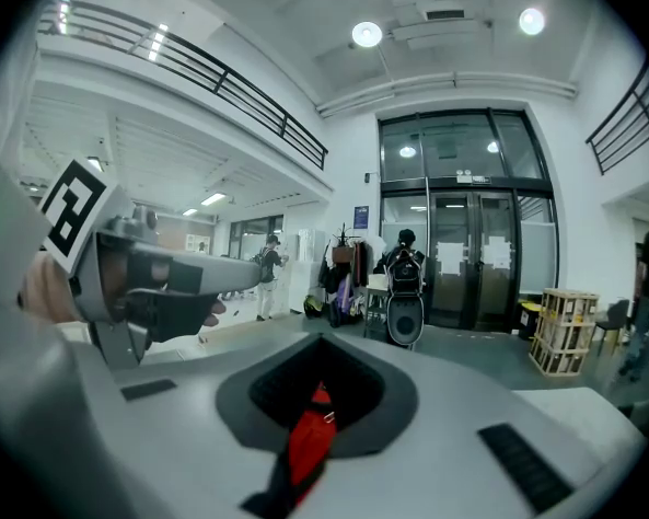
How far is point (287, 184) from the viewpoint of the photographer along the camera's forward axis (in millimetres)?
2715

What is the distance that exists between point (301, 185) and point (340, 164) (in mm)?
1233

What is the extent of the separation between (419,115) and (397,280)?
12.680 ft

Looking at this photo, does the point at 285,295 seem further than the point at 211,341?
Yes

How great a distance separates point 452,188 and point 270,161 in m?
3.137

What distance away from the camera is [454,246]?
7.950ft

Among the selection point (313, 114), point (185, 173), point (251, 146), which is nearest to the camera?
point (251, 146)

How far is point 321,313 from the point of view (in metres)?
2.976

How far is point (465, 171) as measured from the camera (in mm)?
2244

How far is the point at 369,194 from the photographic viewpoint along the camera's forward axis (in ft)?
9.681

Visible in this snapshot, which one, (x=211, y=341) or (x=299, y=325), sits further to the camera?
(x=299, y=325)

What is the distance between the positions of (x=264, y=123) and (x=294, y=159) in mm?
817

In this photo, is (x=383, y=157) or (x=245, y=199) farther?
(x=245, y=199)

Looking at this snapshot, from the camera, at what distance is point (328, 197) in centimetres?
335.9

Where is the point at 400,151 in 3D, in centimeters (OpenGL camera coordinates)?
(162.5, 228.4, -293.9)

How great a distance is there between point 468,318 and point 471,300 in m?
0.307

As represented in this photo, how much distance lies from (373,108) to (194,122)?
12.052 feet

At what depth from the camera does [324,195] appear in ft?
10.533

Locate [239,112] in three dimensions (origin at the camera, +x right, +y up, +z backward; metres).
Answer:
(-1.044, 1.792, -1.443)

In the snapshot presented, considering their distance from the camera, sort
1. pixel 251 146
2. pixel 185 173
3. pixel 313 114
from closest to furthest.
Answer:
pixel 251 146 → pixel 185 173 → pixel 313 114

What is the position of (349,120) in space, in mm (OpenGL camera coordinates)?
(618, 3312, -3194)

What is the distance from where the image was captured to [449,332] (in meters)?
2.252

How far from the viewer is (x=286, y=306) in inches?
128.88
